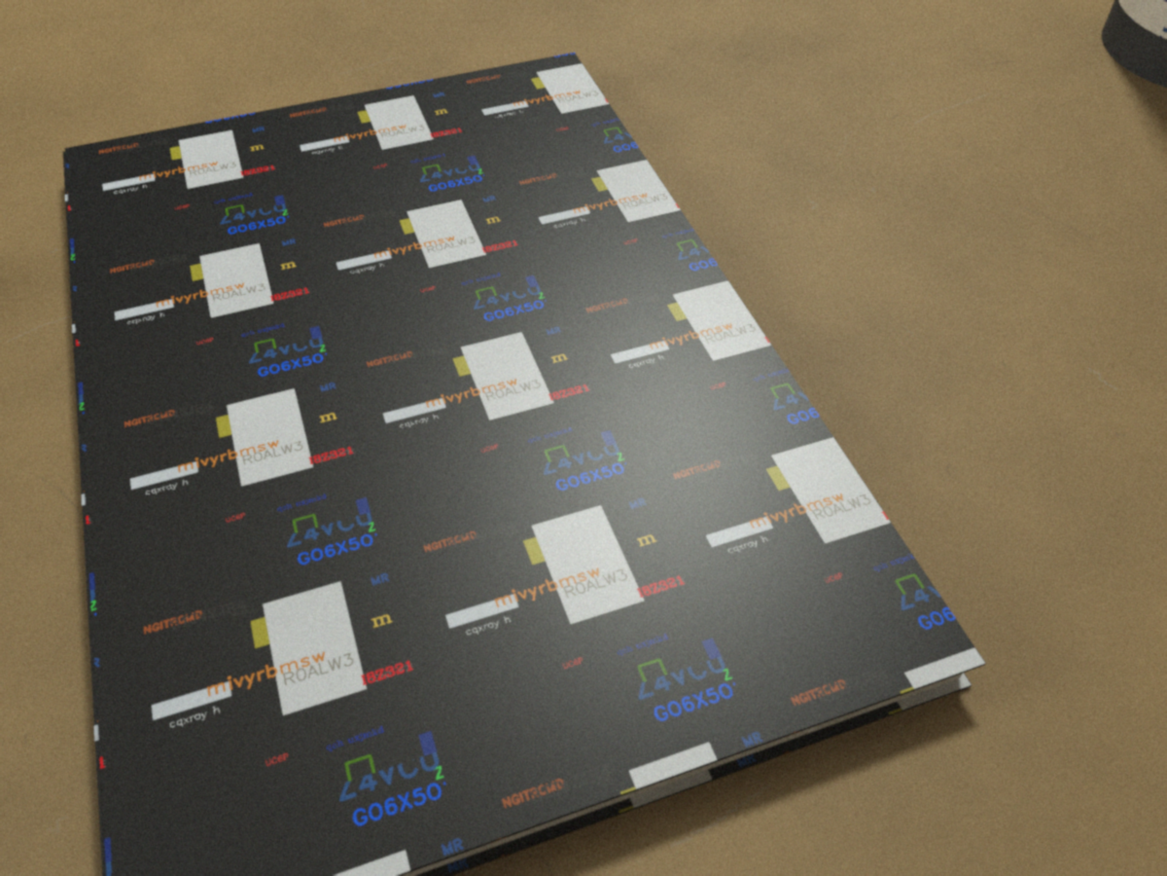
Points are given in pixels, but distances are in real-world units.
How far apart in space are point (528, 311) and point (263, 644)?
0.347ft

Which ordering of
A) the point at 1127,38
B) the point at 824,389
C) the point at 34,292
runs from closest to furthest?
the point at 824,389 < the point at 34,292 < the point at 1127,38

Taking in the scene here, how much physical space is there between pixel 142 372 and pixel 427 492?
0.080m

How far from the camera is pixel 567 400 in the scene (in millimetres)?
239

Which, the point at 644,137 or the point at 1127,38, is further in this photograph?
the point at 1127,38

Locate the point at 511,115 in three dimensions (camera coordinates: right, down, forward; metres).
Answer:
(-0.022, -0.100, 0.314)

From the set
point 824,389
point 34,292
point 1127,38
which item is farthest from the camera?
point 1127,38

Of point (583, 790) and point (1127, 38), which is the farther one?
point (1127, 38)

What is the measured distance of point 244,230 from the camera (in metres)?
0.279

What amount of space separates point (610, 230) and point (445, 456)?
0.088 meters

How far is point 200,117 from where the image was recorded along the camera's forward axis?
1.088 ft

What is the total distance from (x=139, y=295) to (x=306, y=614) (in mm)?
111

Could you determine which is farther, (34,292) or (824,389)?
(34,292)

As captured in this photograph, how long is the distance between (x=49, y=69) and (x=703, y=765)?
1.060ft

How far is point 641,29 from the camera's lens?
0.368 m

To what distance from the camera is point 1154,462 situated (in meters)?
0.240

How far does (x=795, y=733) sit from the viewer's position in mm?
194

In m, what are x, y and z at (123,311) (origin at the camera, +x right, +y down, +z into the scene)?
(-0.117, -0.032, 0.258)

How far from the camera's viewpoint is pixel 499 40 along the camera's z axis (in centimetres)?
36.3

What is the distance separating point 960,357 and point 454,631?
0.149 m

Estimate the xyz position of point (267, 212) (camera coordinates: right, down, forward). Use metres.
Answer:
(-0.088, -0.063, 0.284)

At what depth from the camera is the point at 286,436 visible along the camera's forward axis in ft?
0.760

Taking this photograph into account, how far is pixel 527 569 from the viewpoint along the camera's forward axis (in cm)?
20.9
